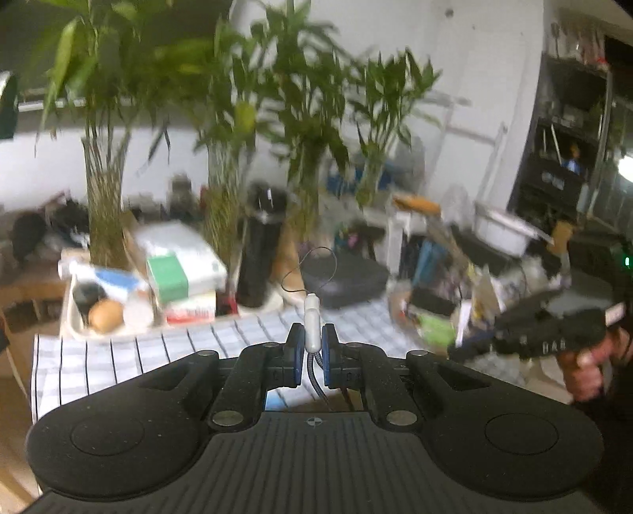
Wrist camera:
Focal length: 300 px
the surface at (481, 44) depth from viewpoint	1039 millimetres
the surface at (502, 107) depth from viewpoint	1034 millimetres
the surface at (396, 414) depth	60 millimetres
distance from camera to the surface at (131, 327)	402 millimetres
3D distance between the surface at (131, 327) and the surface at (396, 414)	470 millimetres
lens-to-surface at (271, 334) distance	518 millimetres
